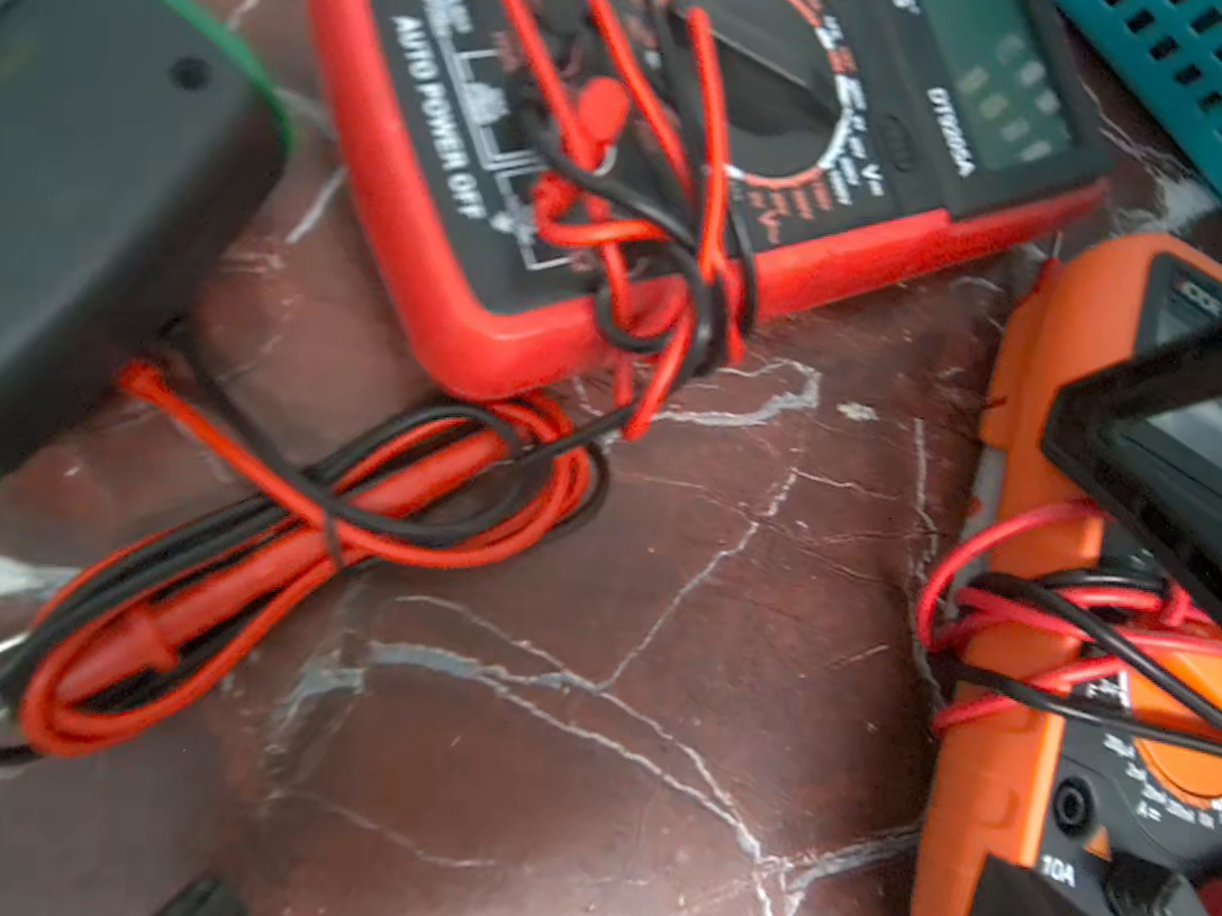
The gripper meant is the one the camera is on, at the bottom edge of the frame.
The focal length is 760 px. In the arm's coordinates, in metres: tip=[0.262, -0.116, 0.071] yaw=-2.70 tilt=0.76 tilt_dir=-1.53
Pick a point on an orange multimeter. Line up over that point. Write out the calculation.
Orange multimeter: pixel (1067, 796)
Spot straight below the gripper: (506, 808)
Gap right in the image: about 0.100 m
Gap up in the image: about 0.003 m
Image right, in the arm's axes = (cos(yaw), sin(yaw)) = (cos(-2.70), sin(-2.70)) = (-0.904, -0.427)
Image up, in the arm's axes = (-sin(yaw), cos(yaw)) = (0.427, -0.904)
Move = gap right * image right + gap up * image up = 0.100 * (-0.904, -0.427) + 0.003 * (0.427, -0.904) = (-0.089, -0.045) m
New position = tip + move = (0.262, -0.116) + (-0.089, -0.045) = (0.173, -0.161) m
Distance to move = sqrt((-0.089)^2 + (-0.045)^2) = 0.100 m
Already lined up (within 0.02 m)? 0.100 >= 0.02, so no
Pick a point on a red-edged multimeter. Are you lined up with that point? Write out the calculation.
Red-edged multimeter: pixel (910, 107)
Spot straight below the gripper: (506, 808)
Gap right in the image: about 0.081 m
Gap up in the image: about 0.143 m
Image right, in the arm's axes = (cos(yaw), sin(yaw)) = (cos(-2.70), sin(-2.70)) = (-0.904, -0.427)
Image up, in the arm's axes = (-sin(yaw), cos(yaw)) = (0.427, -0.904)
Move = gap right * image right + gap up * image up = 0.081 * (-0.904, -0.427) + 0.143 * (0.427, -0.904) = (-0.012, -0.164) m
New position = tip + move = (0.262, -0.116) + (-0.012, -0.164) = (0.250, -0.280) m
Distance to move = sqrt((-0.012)^2 + (-0.164)^2) = 0.164 m
Lined up (within 0.02 m)? 0.164 >= 0.02, so no
